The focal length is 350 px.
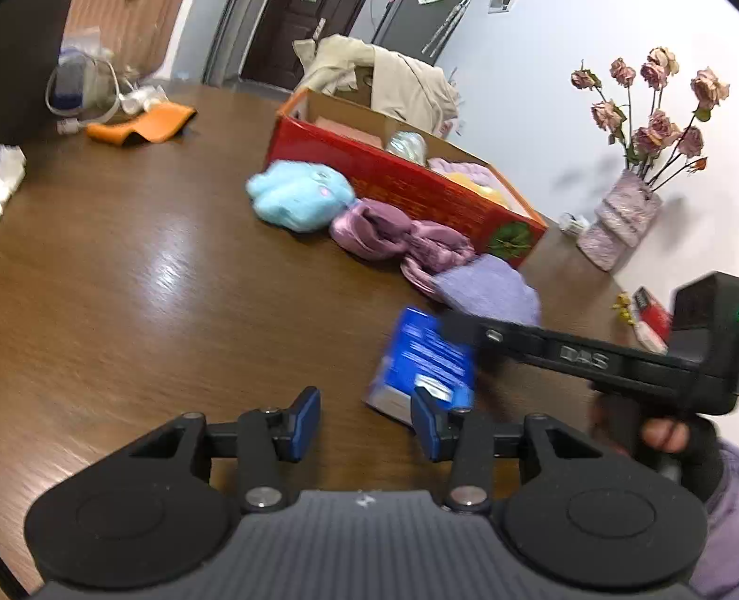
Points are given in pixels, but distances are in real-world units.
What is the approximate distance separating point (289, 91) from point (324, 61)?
11.678ft

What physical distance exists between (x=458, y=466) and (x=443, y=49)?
3.243 m

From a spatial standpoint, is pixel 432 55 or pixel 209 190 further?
pixel 432 55

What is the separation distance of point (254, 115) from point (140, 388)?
18.95 inches

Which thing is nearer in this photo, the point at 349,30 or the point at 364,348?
the point at 364,348

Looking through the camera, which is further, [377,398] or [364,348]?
[364,348]

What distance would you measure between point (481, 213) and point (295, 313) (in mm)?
242

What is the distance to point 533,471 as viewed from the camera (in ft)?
0.237

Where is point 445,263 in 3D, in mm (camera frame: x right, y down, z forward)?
(64, -31, 290)

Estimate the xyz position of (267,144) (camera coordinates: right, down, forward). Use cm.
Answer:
(-13.0, -19.9, 40.3)

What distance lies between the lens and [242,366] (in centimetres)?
17.5

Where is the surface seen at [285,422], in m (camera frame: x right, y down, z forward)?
(-0.027, 0.039, 0.104)

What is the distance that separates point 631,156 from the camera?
59.0 centimetres

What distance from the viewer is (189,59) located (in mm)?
2155

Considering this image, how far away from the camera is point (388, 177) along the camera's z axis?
0.331 metres

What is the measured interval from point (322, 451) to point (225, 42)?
425.5 centimetres

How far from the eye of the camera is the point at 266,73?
379.1cm

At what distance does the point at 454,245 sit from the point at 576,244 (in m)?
0.638

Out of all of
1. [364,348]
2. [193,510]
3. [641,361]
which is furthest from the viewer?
[364,348]

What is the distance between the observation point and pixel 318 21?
3400 mm

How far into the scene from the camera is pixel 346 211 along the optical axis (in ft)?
0.938

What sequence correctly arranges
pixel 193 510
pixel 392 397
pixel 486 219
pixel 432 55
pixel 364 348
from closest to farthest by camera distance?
1. pixel 193 510
2. pixel 392 397
3. pixel 364 348
4. pixel 486 219
5. pixel 432 55

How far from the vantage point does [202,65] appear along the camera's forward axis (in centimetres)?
250.8
